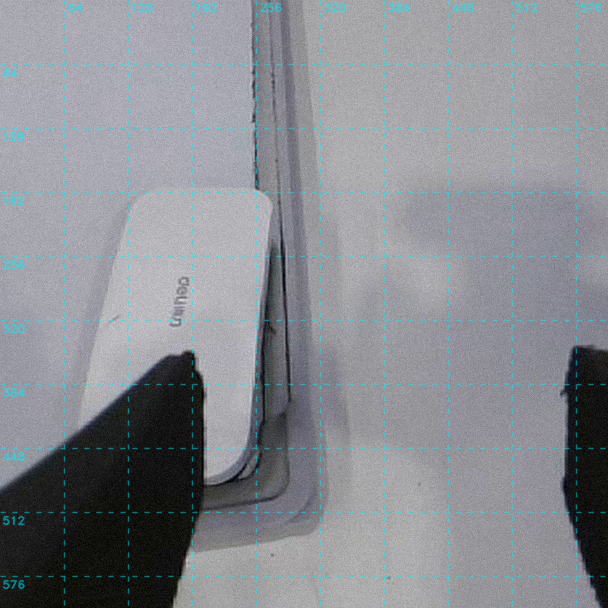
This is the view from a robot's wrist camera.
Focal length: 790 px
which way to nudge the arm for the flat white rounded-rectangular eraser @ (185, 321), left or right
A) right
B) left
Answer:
B) left
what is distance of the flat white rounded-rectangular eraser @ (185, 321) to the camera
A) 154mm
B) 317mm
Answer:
B) 317mm
